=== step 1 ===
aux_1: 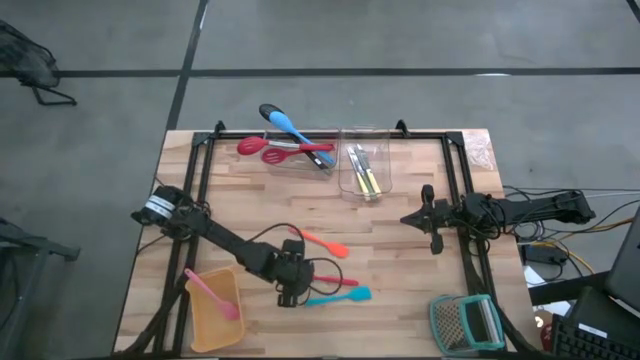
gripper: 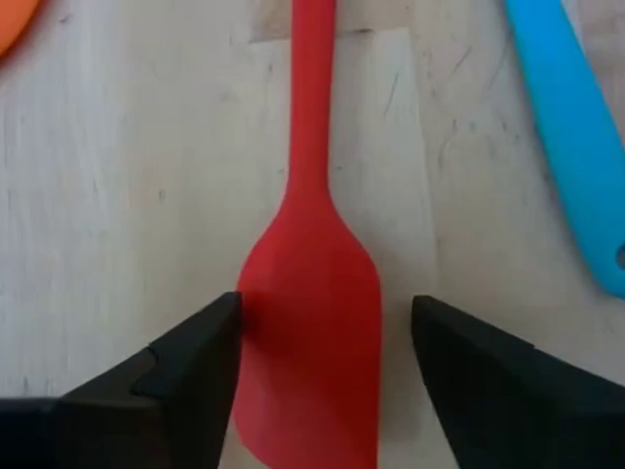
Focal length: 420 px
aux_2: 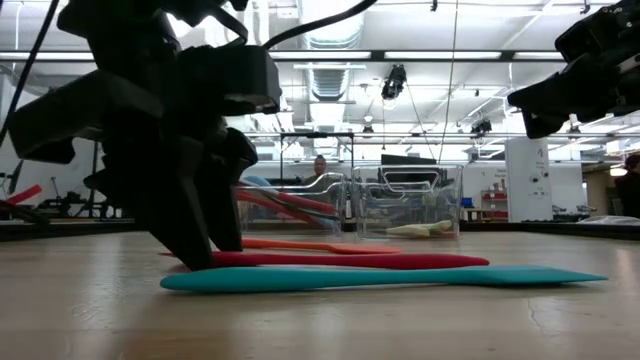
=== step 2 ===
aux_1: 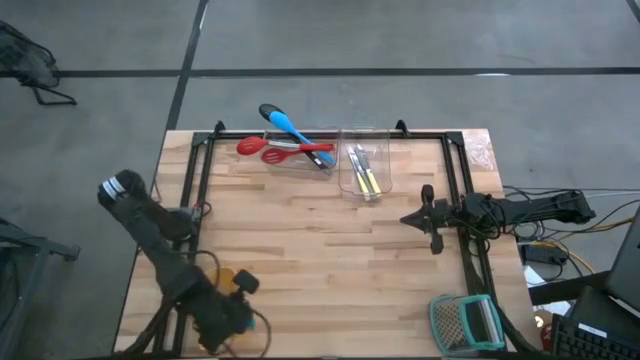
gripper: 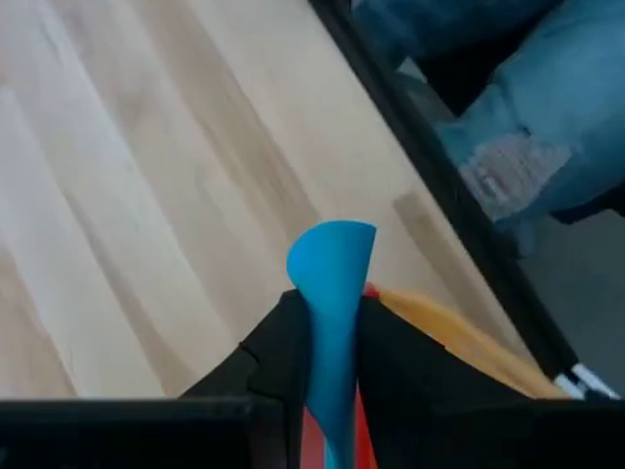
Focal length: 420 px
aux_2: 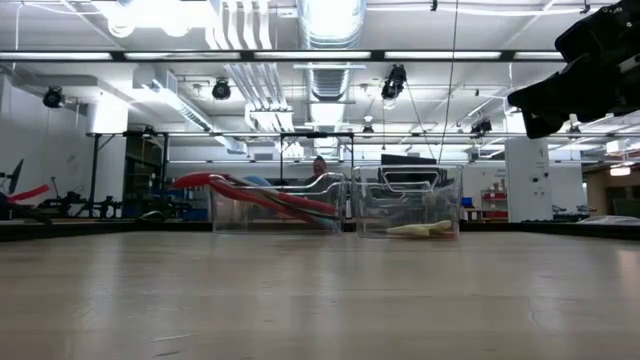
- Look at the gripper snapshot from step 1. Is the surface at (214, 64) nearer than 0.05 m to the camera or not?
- Nope
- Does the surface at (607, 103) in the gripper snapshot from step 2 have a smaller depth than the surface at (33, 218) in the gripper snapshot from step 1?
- Nope
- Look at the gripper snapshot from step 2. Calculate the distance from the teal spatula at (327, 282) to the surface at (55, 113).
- 0.235 m
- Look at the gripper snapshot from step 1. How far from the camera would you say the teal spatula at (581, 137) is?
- 0.107 m
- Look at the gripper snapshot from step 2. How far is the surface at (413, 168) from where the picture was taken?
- 0.254 m
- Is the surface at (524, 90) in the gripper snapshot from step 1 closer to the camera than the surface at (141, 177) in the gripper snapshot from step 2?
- Yep
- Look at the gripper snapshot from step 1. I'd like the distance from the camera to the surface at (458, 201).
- 0.111 m
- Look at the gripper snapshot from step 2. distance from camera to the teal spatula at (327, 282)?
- 0.101 m
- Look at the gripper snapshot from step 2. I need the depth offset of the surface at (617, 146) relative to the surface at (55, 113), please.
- 0.192 m
